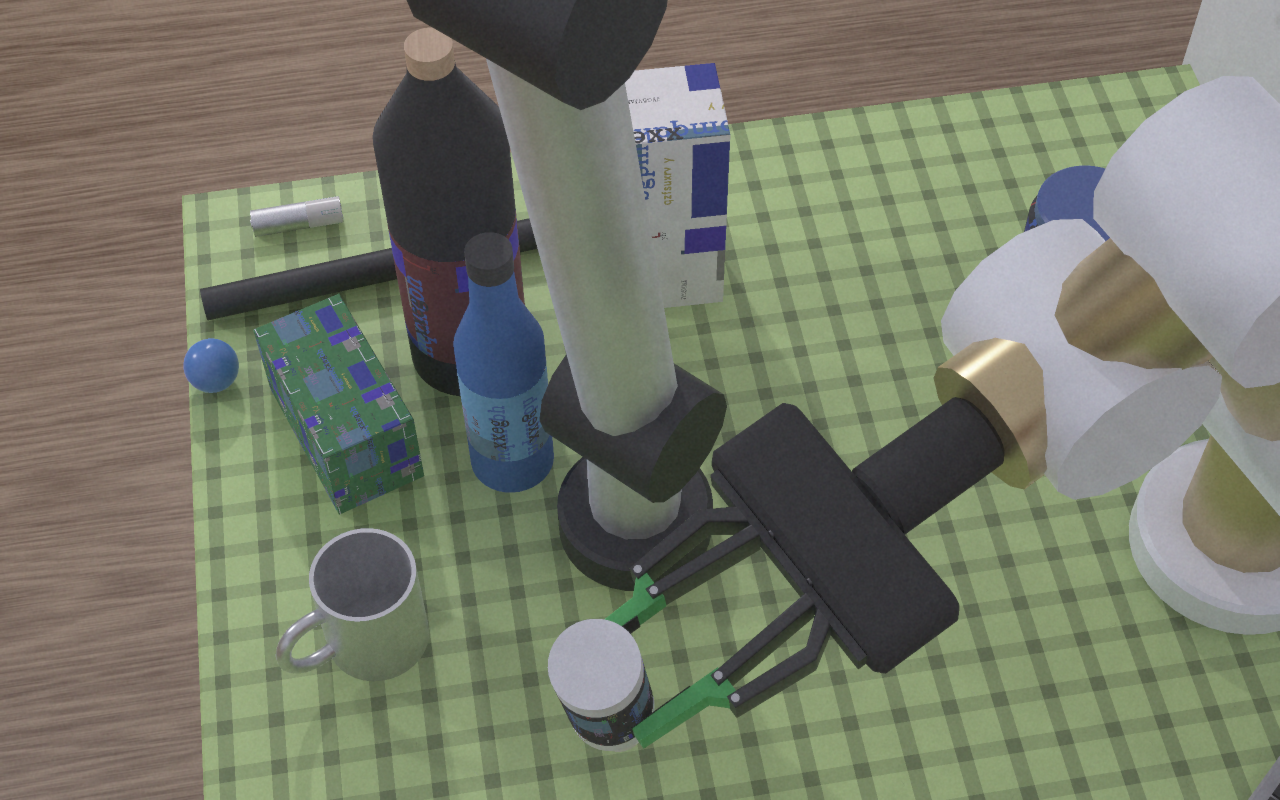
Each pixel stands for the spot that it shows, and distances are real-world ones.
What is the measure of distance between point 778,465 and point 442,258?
13.01 inches

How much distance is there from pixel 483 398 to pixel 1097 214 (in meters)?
0.442

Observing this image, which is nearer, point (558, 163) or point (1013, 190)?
point (558, 163)

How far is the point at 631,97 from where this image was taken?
1.293 meters

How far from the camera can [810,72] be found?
2.626 metres

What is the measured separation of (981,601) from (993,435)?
0.283 meters

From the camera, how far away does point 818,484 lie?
1.017m

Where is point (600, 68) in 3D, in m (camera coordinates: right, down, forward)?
(-0.018, -0.147, 0.829)

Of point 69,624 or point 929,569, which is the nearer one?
point 929,569

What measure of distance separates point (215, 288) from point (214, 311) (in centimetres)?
1.8

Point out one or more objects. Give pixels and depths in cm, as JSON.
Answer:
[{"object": "ball", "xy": [211, 365], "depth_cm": 134.8}, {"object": "bottle", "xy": [601, 683], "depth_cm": 93.2}]

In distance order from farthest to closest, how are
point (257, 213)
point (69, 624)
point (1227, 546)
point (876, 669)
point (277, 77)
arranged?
point (277, 77)
point (69, 624)
point (257, 213)
point (1227, 546)
point (876, 669)

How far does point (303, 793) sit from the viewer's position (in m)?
1.194

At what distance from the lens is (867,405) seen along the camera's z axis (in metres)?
1.366

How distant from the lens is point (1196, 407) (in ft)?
3.380

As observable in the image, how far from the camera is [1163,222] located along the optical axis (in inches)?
36.23

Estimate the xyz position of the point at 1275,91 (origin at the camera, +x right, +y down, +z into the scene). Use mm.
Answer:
(483, -235, 1417)

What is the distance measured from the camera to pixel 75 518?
220.8 centimetres
